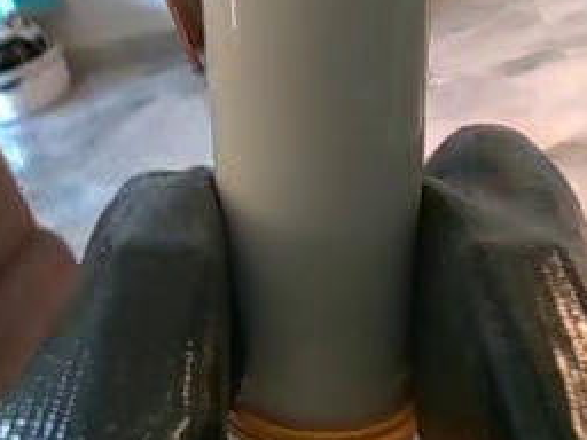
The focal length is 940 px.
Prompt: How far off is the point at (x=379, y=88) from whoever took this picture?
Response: Roughly 8.1 centimetres

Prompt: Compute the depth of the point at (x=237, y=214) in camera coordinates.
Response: Roughly 8.9 centimetres

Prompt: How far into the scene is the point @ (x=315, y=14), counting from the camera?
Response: Roughly 7.7 centimetres

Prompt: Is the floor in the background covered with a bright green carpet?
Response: No, it's a pale, marbled-looking floor.

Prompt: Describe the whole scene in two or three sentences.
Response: Two dark, padded gripper fingers are on either side of a smooth, grey cylindrical object with an orange-brown band at its lower end. Behind them is a pale, marbled-looking floor, with a whitish container holding something dark at the upper left. A blurry, brownish or skin-coloured shape shows at the left edge.

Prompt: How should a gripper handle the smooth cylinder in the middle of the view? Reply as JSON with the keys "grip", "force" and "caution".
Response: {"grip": "close both fingers evenly on opposite sides of the cylinder", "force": "firm but gentle", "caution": "the glossy surface may slip, so check the hold before moving"}

